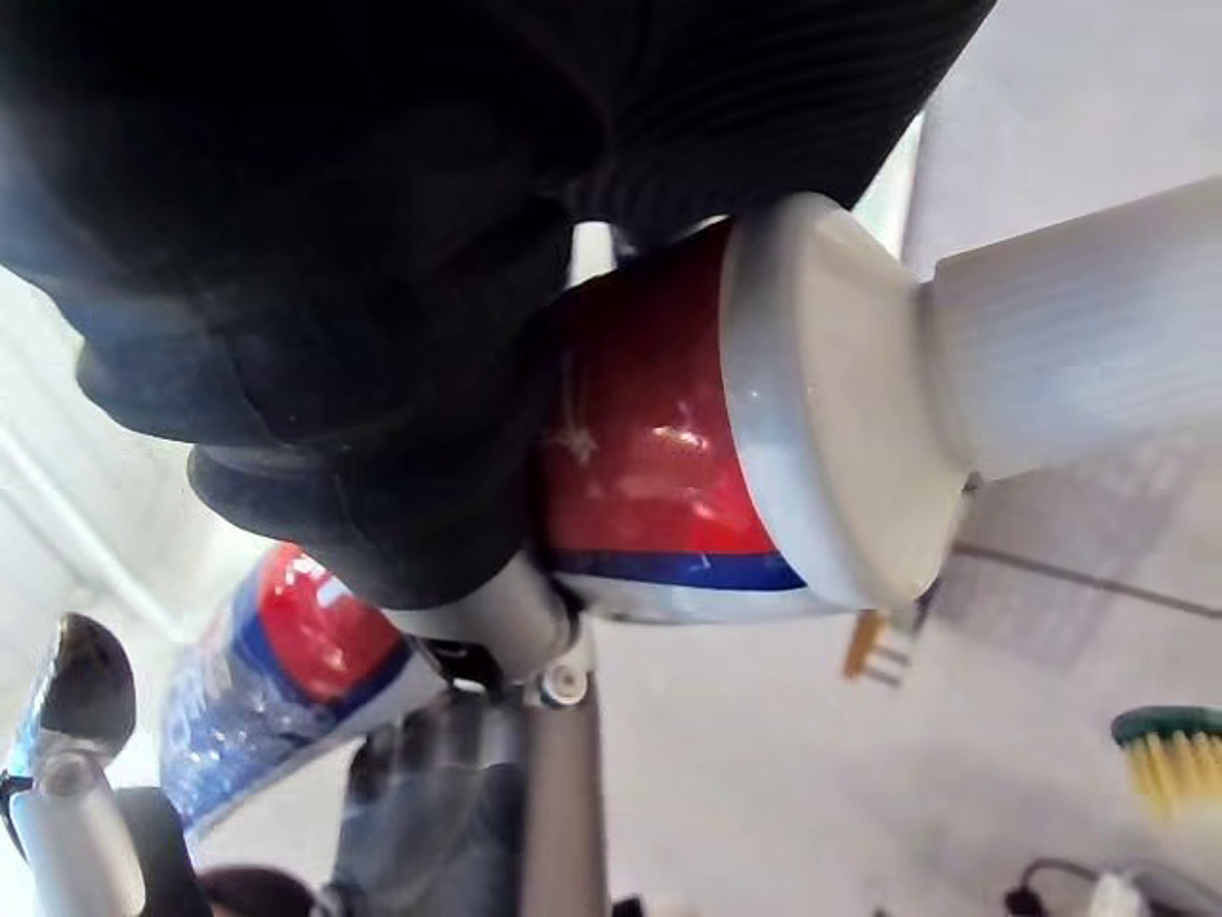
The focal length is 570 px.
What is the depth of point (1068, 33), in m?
0.310
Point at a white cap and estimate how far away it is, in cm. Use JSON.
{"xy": [1075, 329], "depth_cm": 6.6}
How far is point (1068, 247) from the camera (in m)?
0.068
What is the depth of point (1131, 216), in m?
0.067
